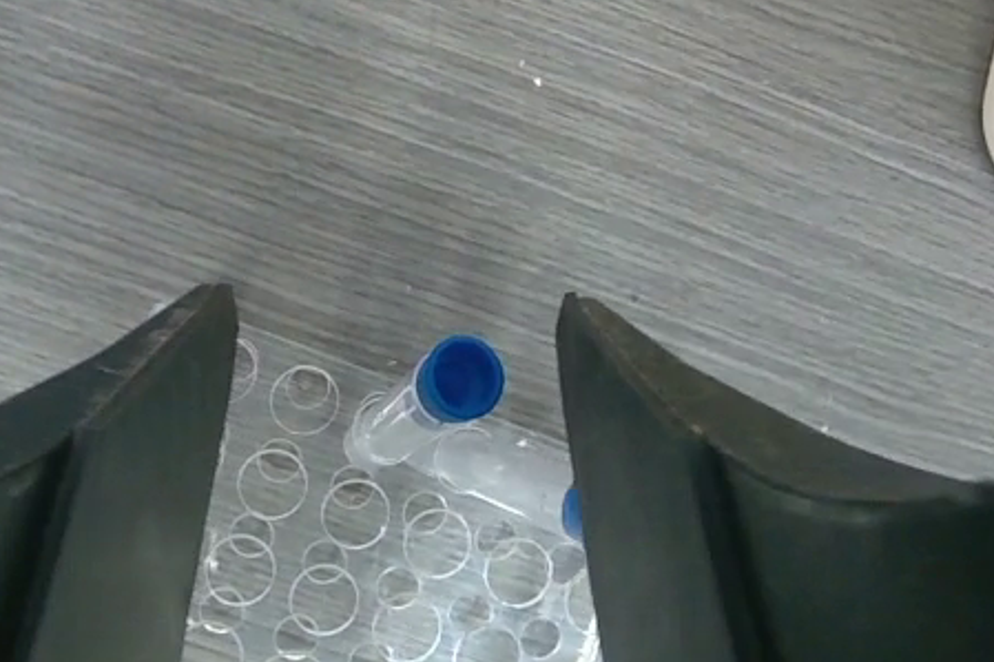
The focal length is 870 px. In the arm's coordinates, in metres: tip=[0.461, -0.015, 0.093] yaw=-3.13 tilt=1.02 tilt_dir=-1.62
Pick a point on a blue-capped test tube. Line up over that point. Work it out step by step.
Blue-capped test tube: pixel (457, 381)
Going straight down, the gripper lands at: (365, 314)
Error right in the picture: about 0.010 m
Error up in the picture: about -0.012 m
Picture right, in the arm's axes = (cos(yaw), sin(yaw)) = (cos(-3.13), sin(-3.13)) = (-1.000, -0.012)
Picture up, in the arm's axes = (-sin(yaw), cos(yaw)) = (0.012, -1.000)
Move = error right * picture right + error up * picture up = 0.010 * (-1.000, -0.012) + (-0.012) * (0.012, -1.000) = (-0.010, 0.012) m
Goal = tip + move = (0.461, -0.015) + (-0.010, 0.012) = (0.451, -0.003) m
Distance to move = sqrt((-0.010)^2 + 0.012^2) = 0.016 m
Already lined up (within 0.02 m)? 0.016 < 0.02, so yes
